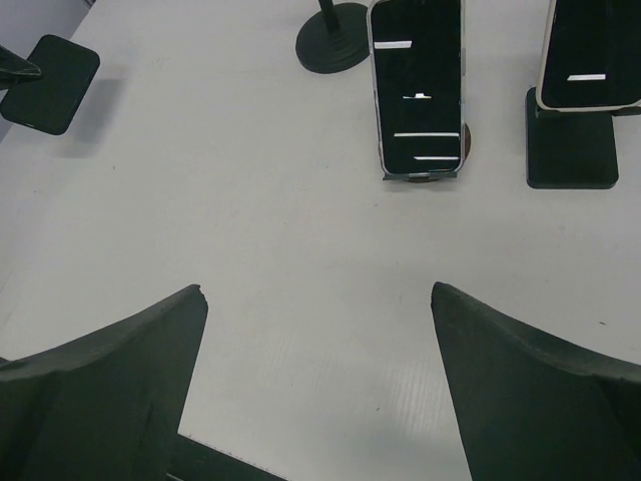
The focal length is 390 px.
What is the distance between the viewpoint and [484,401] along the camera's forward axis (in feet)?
0.332

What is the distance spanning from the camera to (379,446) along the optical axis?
1.009ft

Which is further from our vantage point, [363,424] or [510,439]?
[363,424]

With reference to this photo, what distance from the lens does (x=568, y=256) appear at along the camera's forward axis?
1.063ft

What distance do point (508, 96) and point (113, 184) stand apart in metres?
0.499

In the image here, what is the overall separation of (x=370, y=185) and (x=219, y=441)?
0.928 ft

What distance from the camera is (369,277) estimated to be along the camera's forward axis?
1.208 feet

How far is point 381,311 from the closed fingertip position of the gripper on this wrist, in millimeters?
213

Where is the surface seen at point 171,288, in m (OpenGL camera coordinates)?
(-0.165, -0.047, -0.430)

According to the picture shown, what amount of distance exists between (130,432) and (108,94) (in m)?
0.673

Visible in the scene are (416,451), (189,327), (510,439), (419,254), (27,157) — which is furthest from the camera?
(27,157)

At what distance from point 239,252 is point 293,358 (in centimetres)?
13.2

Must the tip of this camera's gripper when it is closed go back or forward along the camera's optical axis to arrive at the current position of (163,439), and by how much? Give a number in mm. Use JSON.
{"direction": "back", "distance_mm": 39}

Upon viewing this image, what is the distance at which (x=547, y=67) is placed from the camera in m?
0.297

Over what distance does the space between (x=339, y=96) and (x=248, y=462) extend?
0.400 m

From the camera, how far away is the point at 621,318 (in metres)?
0.295

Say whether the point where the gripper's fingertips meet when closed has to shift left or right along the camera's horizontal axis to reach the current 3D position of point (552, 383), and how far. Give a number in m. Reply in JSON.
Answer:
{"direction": "right", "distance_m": 0.044}

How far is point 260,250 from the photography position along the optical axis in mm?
416

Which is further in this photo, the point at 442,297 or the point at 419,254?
the point at 419,254

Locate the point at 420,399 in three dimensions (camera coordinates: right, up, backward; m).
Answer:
(0.079, -0.123, -0.313)

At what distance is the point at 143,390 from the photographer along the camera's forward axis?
0.323 ft

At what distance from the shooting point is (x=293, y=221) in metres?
0.418

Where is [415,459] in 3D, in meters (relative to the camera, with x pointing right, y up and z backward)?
(0.072, -0.163, -0.297)

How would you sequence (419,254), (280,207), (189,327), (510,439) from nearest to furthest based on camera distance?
(510,439)
(189,327)
(419,254)
(280,207)

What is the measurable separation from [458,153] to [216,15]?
0.497 meters

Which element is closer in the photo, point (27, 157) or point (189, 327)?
point (189, 327)

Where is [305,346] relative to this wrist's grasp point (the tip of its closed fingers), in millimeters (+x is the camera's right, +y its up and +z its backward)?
(-13, -74, -209)
